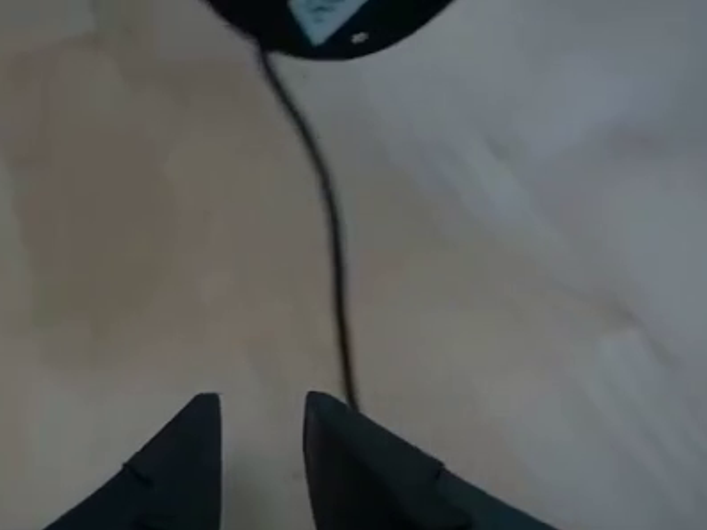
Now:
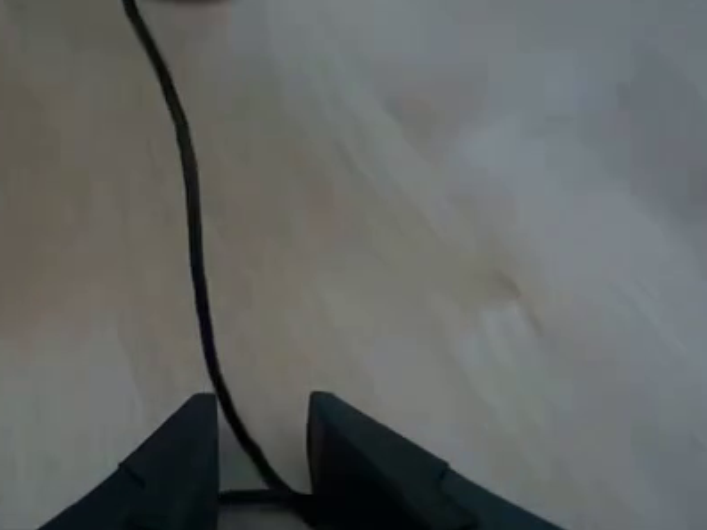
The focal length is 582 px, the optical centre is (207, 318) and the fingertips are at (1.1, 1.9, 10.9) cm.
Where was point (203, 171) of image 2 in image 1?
[347, 217]
